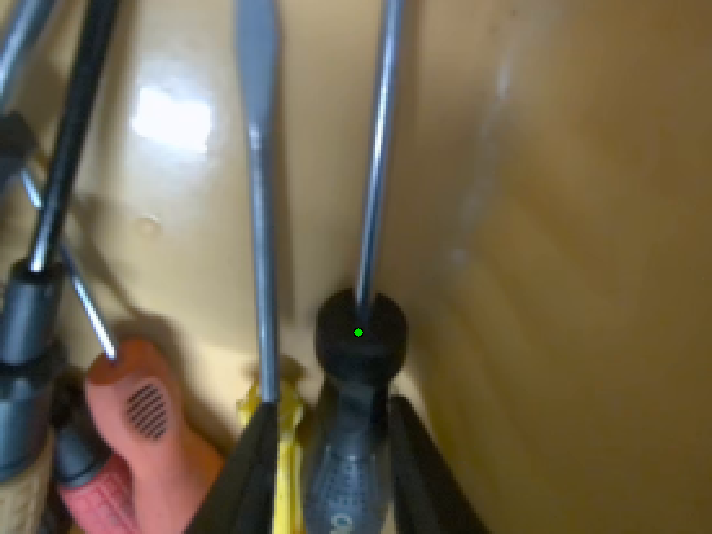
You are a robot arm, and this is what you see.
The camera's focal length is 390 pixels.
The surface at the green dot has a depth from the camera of 9 cm.
